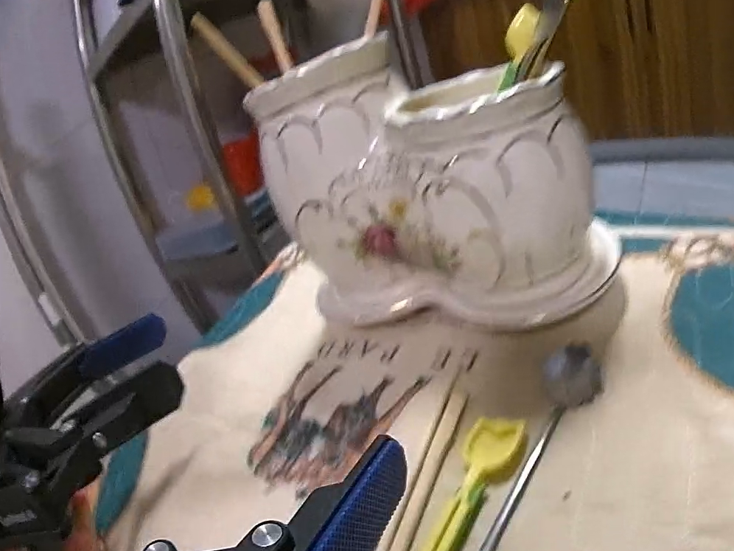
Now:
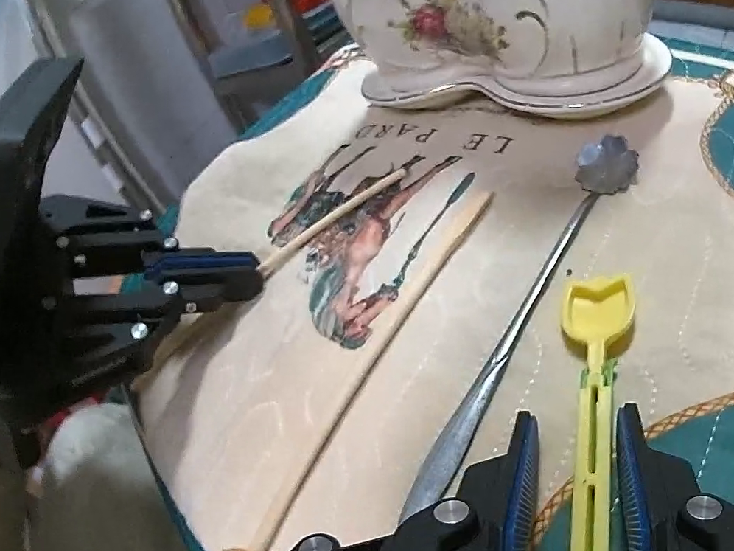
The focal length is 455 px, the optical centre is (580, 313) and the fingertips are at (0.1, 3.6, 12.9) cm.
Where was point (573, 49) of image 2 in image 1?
[527, 261]
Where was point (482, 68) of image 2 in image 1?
[437, 283]
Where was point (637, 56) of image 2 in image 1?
[588, 250]
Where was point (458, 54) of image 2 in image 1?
[411, 268]
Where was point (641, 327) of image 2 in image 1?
[646, 536]
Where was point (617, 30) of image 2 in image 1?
[567, 234]
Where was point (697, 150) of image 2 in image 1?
[660, 337]
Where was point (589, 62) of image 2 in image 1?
[544, 270]
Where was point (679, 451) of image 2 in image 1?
out of view
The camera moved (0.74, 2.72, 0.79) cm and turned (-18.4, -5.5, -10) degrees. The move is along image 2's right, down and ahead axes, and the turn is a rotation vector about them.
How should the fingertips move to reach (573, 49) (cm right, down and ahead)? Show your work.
Same point in image 1: (527, 261)
Lens distortion: too large to triangulate
Depth by eye ≈ 16.6 cm
Right of the camera ≈ -0.3 cm
Down from the camera ≈ -10.9 cm
Offset = (right, down, depth) - fingertips = (-0.3, -10.9, 16.6) - (0.1, 3.6, 12.9) = (-0.4, -14.5, 3.7) cm
Would the fingertips close on that exact spot? no
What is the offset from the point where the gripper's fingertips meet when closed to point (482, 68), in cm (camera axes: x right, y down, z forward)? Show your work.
Same point in image 1: (437, 283)
Lens distortion: too large to triangulate
Depth by eye ≈ 19.7 cm
Right of the camera ≈ -4.8 cm
Down from the camera ≈ -12.0 cm
Offset = (right, down, depth) - fingertips = (-4.8, -12.0, 19.7) - (0.1, 3.6, 12.9) = (-4.9, -15.6, 6.8) cm
Would the fingertips close on that exact spot? no
